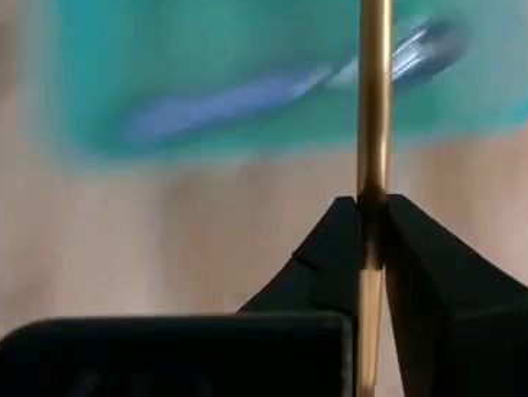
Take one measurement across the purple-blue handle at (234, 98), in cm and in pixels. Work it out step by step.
Actual span ~ 10.3 cm
Edge pixels: (123, 131), (329, 71)
Apparent span = sqrt((329 - 123)**2 + (131 - 71)**2) = 215 px
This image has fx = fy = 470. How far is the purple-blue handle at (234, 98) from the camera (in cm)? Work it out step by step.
Depth = focal length * actual span / apparent span = 470 * 10.3 / 215 = 22.5 cm
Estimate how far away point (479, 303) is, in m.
0.059
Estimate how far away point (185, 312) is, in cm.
21.2
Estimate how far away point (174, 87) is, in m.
0.226
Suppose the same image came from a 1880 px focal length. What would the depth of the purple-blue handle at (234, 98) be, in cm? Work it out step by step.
Depth = focal length * actual span / apparent span = 1880 * 10.3 / 215 = 90.1 cm
